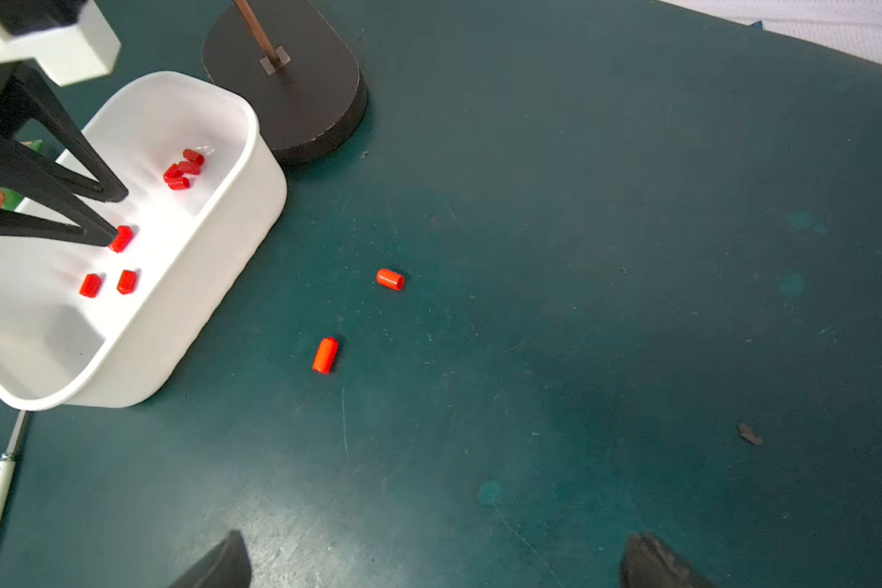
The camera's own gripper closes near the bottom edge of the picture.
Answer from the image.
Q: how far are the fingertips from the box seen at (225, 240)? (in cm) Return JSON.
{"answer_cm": 27.9}
